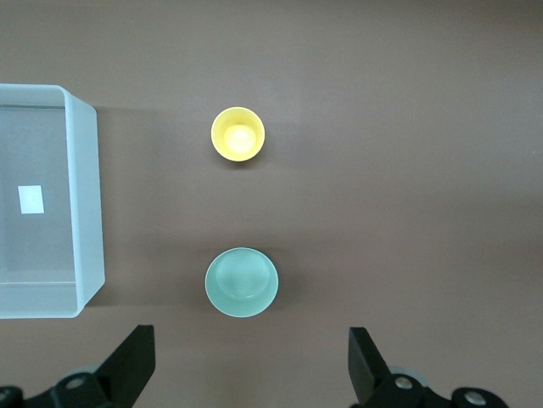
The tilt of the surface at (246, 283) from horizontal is 2 degrees.
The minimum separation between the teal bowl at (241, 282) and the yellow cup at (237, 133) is 15.1 cm.
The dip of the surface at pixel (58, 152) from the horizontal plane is 0 degrees.
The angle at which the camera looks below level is 82 degrees.
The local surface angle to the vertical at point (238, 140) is 88 degrees.
